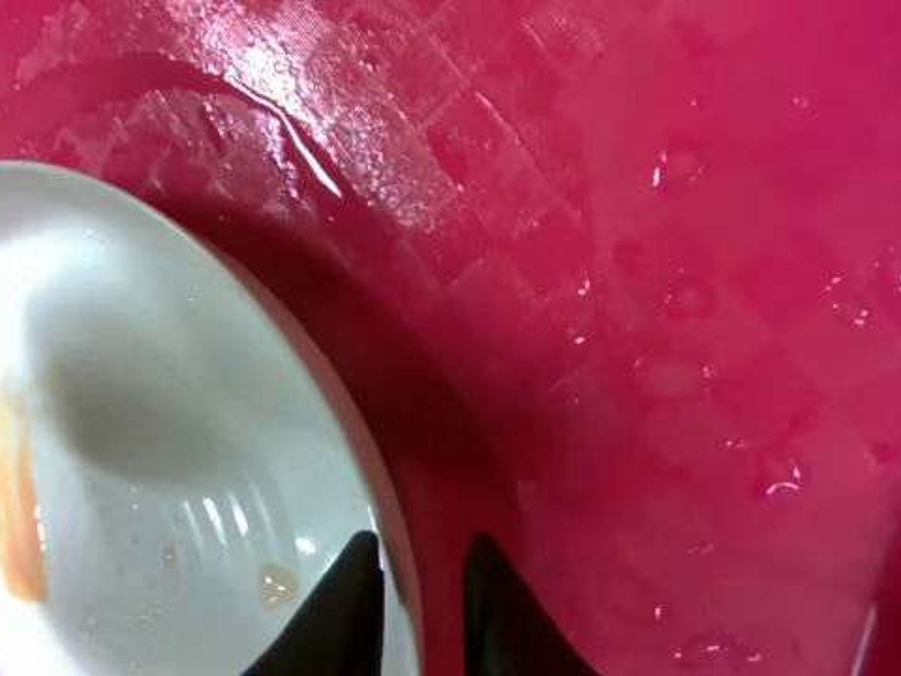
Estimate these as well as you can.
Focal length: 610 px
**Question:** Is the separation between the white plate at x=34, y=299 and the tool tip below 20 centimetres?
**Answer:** yes

